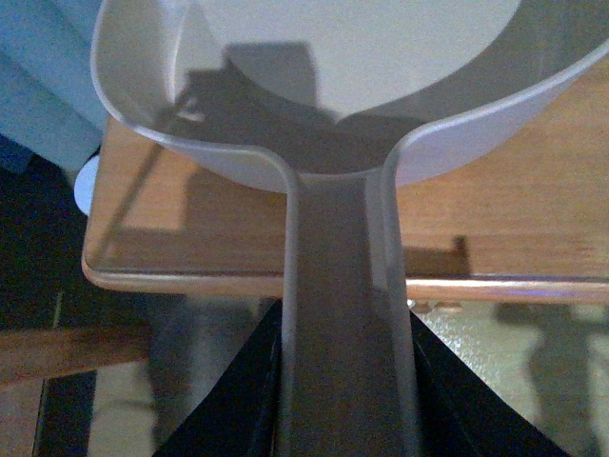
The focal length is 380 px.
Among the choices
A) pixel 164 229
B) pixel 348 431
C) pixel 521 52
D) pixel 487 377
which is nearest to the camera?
pixel 348 431

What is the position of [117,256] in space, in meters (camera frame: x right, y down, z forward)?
(-0.102, 0.012, 0.206)

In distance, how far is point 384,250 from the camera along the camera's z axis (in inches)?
3.42

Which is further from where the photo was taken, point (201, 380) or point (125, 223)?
point (201, 380)

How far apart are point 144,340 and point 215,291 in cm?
55.9

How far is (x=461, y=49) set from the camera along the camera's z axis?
0.584 ft

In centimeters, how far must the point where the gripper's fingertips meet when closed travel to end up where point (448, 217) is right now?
10.7

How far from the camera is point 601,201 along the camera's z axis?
176 millimetres

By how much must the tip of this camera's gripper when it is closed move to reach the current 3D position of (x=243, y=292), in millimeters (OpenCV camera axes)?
(-40, 9, 95)

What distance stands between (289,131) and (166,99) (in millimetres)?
65

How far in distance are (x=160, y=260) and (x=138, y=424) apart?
2.024 ft

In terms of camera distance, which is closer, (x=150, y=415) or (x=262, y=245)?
(x=262, y=245)

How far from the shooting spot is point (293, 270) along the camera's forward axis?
0.291 feet

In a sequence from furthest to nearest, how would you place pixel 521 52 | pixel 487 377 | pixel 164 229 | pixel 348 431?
pixel 487 377 > pixel 164 229 > pixel 521 52 > pixel 348 431

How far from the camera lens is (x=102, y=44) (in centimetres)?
15.4

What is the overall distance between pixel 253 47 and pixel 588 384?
68.1cm

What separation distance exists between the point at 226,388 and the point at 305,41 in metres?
0.182

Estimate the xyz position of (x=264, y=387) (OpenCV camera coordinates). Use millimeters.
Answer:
(-7, 28, 69)

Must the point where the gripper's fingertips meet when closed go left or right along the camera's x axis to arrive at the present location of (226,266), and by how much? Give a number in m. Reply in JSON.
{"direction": "left", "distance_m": 0.049}

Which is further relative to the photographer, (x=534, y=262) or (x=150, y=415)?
(x=150, y=415)

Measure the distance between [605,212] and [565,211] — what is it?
1.7cm

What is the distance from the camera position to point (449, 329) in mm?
628

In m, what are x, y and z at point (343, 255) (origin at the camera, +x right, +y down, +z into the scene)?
(0.010, 0.005, 0.095)

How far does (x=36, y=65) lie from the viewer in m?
0.440

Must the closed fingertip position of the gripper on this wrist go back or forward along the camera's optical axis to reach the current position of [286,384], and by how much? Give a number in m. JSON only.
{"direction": "back", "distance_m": 0.025}

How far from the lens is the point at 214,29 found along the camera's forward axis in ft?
0.677

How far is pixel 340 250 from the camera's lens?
9.5cm
